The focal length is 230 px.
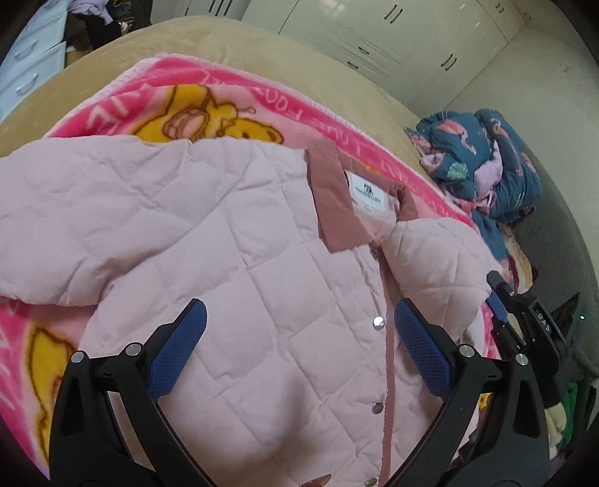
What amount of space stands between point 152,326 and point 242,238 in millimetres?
111

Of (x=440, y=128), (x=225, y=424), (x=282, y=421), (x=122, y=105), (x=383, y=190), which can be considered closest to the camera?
(x=225, y=424)

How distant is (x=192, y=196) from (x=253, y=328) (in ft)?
0.427

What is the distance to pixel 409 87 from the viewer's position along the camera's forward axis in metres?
1.907

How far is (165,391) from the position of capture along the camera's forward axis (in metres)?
0.062

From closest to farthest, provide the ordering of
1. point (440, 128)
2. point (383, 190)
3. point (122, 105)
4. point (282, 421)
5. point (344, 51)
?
point (282, 421) → point (122, 105) → point (383, 190) → point (440, 128) → point (344, 51)

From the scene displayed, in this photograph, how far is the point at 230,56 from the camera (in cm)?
48.8

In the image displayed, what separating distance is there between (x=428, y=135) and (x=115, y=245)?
113.0 cm

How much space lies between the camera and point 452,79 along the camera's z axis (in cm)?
167.5

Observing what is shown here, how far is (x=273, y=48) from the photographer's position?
70.9 centimetres

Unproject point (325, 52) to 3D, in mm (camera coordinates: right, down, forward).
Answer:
(255, -1814, 1698)

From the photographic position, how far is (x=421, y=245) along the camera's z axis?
0.257m

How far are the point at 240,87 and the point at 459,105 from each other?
8.986 ft

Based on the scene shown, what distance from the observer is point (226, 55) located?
1.578 feet

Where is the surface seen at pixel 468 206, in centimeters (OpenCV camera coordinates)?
(61.1, -11.6, 66.6)

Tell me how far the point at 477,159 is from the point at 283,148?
86.6cm

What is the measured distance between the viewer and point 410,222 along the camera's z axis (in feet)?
0.928

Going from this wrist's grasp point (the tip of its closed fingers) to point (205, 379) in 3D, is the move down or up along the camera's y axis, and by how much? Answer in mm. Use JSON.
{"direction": "down", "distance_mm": 68}

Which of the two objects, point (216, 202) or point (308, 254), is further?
point (308, 254)

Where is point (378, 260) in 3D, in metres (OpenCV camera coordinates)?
(0.105, 0.030, 0.292)

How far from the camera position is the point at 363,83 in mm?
1043

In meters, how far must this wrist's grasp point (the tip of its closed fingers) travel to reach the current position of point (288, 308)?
0.077

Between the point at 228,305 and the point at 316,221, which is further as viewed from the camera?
the point at 316,221

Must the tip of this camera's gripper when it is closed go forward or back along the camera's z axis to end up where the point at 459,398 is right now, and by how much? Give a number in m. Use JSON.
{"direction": "back", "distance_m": 0.088}

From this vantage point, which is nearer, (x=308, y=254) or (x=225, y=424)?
(x=225, y=424)

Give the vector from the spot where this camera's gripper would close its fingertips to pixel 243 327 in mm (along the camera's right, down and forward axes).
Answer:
(-44, 37, 41)

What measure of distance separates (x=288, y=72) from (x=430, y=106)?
7.751 ft
